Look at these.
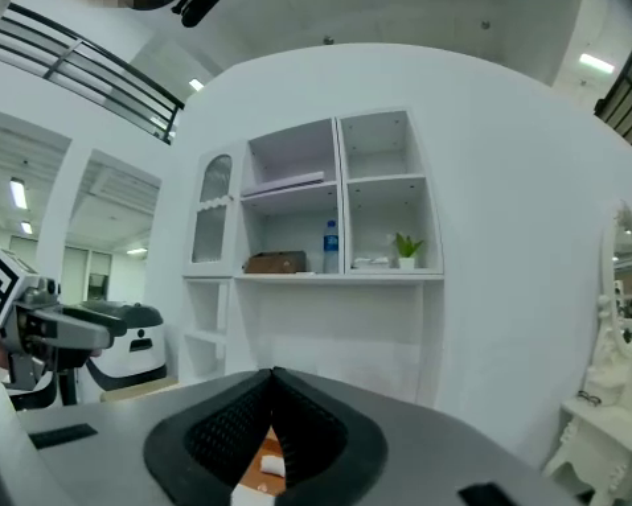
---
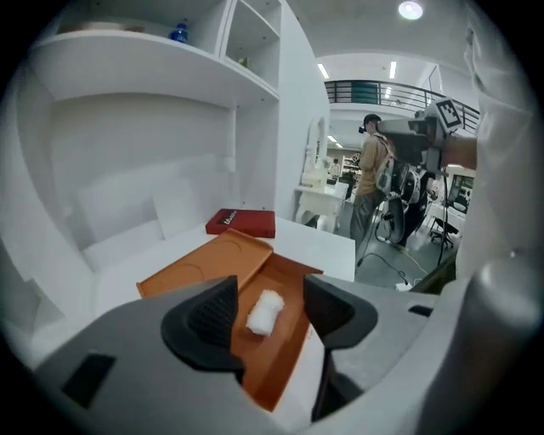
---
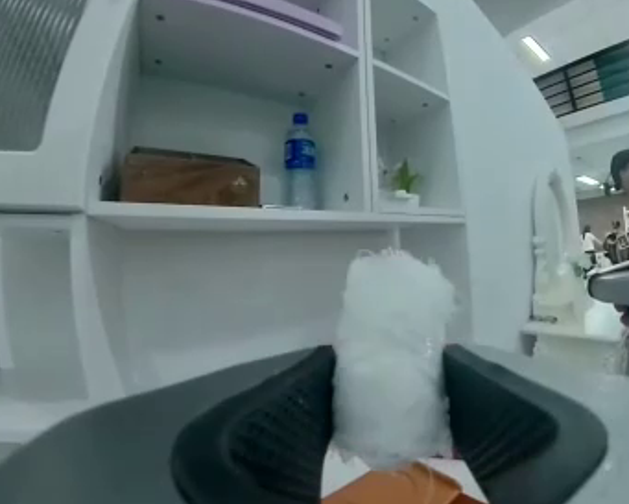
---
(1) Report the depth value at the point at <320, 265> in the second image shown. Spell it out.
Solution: three hundred twenty-eight millimetres
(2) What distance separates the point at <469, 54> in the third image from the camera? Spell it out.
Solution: nine hundred fifty-five millimetres
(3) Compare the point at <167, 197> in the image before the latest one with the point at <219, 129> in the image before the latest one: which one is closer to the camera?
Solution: the point at <167, 197> in the image before the latest one
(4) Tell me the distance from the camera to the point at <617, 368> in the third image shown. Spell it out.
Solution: seven hundred four millimetres
